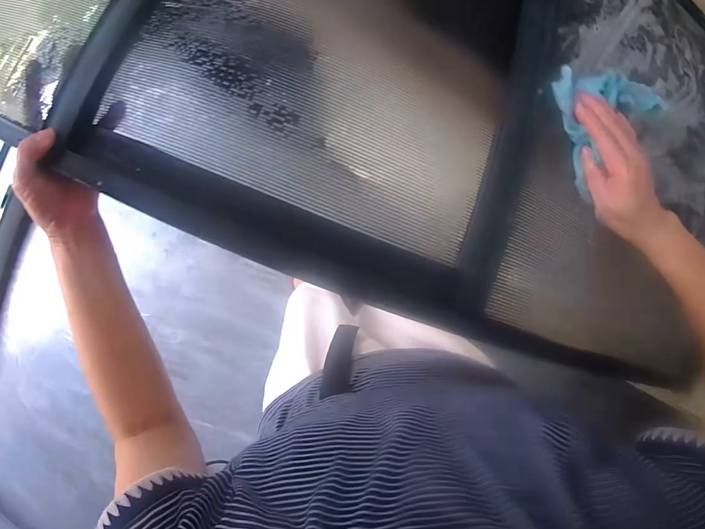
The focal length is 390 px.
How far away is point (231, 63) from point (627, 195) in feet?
1.112

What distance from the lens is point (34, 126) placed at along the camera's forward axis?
221 mm

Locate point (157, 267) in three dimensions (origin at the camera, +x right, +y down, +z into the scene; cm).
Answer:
(-66.0, 2.6, 122.5)

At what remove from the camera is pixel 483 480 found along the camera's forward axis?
0.197 m

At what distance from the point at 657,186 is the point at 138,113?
507 millimetres

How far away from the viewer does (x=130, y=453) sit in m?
0.255

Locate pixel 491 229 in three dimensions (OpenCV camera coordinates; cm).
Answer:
(10.4, -2.4, 28.1)

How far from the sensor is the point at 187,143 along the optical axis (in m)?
0.252

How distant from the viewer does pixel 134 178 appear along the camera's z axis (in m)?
0.241

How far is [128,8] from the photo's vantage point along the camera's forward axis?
0.220m

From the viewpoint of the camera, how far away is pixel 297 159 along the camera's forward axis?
0.262m

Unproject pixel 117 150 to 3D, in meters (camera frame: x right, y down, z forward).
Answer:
(-0.173, -0.078, 0.242)

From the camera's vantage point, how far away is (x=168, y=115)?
250 millimetres

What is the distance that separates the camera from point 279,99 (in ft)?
0.845
